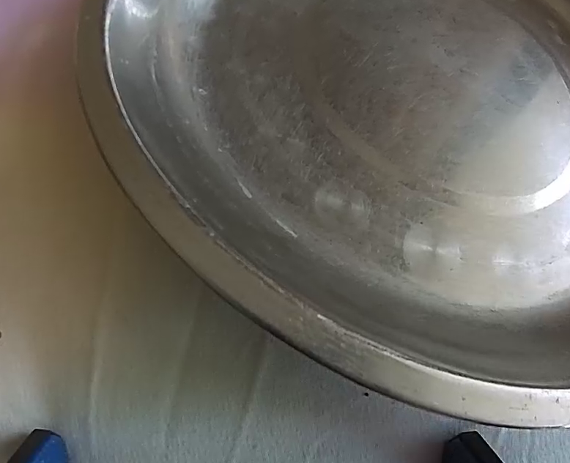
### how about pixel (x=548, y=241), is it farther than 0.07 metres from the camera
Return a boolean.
True

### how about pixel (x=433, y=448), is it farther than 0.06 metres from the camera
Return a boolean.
True

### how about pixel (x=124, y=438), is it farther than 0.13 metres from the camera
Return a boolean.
False

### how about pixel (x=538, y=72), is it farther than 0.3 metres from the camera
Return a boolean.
False

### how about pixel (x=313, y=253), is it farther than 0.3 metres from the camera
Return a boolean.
False

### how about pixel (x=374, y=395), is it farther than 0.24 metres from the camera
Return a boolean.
False

